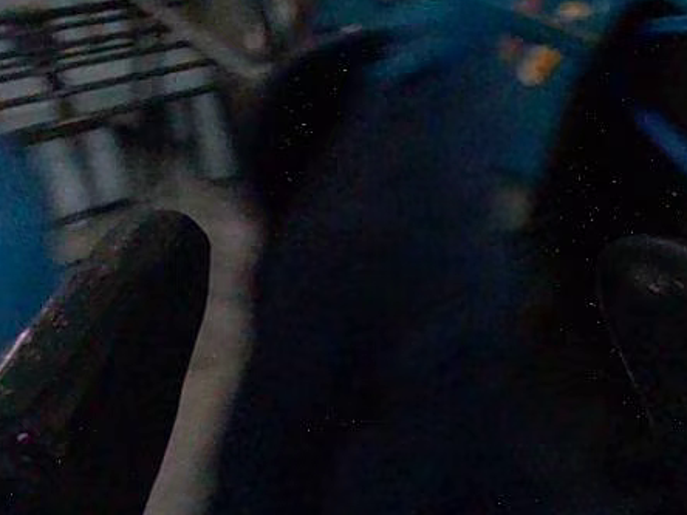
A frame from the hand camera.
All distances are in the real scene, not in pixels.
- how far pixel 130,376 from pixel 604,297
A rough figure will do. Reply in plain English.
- The actual distance between pixel 130,376 and pixel 604,297 is close to 72 mm.
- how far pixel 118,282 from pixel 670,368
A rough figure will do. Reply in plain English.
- The actual distance between pixel 118,282 and pixel 670,368 is close to 71 mm.
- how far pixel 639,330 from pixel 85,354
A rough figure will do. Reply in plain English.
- The actual distance between pixel 639,330 and pixel 85,354 is close to 73 mm.
